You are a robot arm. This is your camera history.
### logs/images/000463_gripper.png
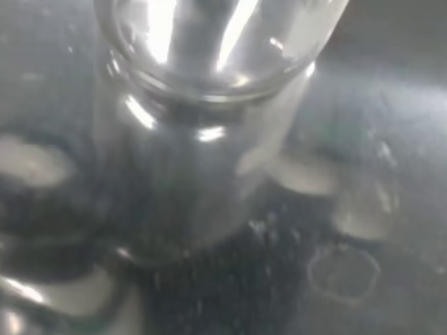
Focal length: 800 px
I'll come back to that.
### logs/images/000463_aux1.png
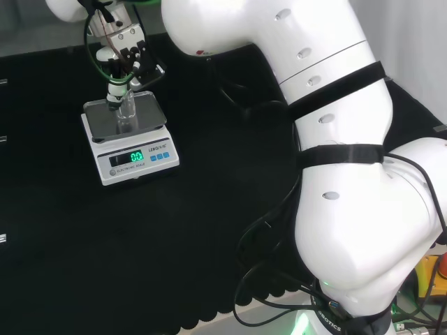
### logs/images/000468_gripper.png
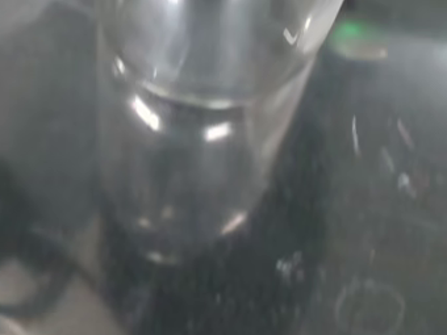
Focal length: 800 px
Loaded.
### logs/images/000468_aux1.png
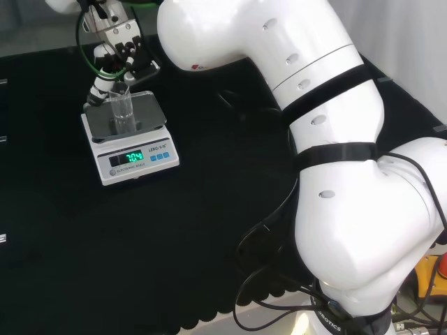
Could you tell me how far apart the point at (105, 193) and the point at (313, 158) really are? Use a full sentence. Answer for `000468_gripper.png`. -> Between the point at (105, 193) and the point at (313, 158), the distance is 1.7 inches.
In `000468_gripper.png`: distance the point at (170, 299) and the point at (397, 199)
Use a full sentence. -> Taking depth into account, the point at (170, 299) and the point at (397, 199) are 2.0 inches apart.
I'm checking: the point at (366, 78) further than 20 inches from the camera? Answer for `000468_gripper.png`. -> no
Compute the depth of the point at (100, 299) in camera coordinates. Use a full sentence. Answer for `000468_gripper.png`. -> The picture puts the point at (100, 299) at a depth of 6.0 inches.
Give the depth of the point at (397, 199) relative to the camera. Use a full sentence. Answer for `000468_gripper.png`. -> The distance from the camera to the point at (397, 199) comes out to 6.6 inches.
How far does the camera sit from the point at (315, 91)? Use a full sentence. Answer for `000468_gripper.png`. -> From where the picture was taken, the point at (315, 91) is about 6.8 inches away.
